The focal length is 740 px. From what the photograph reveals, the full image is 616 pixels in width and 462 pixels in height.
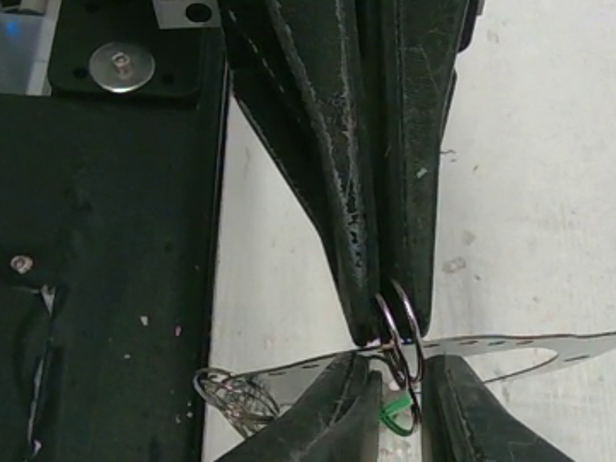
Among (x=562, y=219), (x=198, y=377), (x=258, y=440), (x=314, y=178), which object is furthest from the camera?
(x=562, y=219)

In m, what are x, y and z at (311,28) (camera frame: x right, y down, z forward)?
(0.001, -0.034, 0.128)

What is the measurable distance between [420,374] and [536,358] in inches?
7.91

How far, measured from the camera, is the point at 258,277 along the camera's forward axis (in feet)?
1.11

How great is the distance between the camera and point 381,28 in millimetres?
129

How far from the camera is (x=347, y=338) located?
0.33m

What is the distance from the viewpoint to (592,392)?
316mm

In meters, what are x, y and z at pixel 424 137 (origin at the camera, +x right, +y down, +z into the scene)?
(0.021, -0.017, 0.131)

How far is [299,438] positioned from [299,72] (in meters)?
0.06

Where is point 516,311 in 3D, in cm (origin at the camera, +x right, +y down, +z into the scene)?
(9.7, 3.7, 33.3)

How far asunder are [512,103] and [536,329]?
12.8 cm

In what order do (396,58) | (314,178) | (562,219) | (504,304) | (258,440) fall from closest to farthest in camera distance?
(258,440), (396,58), (314,178), (504,304), (562,219)

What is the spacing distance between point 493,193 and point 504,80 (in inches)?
2.80

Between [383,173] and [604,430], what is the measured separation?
229 mm

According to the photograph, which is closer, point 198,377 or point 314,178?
point 314,178

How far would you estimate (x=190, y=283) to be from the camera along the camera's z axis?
13.18 inches

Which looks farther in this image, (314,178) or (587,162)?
(587,162)

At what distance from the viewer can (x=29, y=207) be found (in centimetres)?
34.6

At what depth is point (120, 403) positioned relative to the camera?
0.31m

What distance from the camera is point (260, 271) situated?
34.0 cm

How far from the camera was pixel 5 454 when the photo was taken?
29.9cm

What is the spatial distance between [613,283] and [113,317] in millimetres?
229

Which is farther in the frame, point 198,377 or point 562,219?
point 562,219
